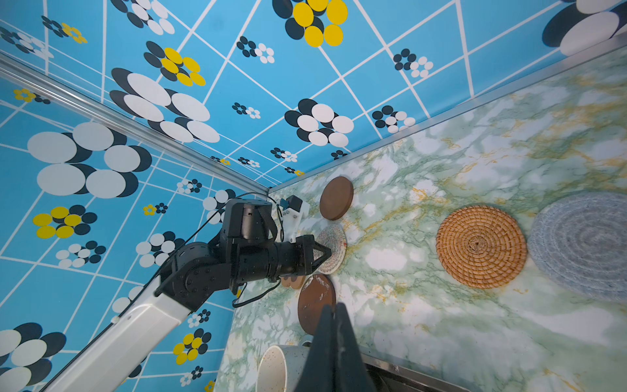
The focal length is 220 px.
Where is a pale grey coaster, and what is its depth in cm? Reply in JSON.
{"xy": [578, 238], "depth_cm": 23.6}
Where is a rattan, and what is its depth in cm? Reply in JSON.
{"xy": [480, 242], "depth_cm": 30.0}
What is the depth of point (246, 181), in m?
0.889
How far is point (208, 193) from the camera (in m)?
0.804
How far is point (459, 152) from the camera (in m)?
0.376
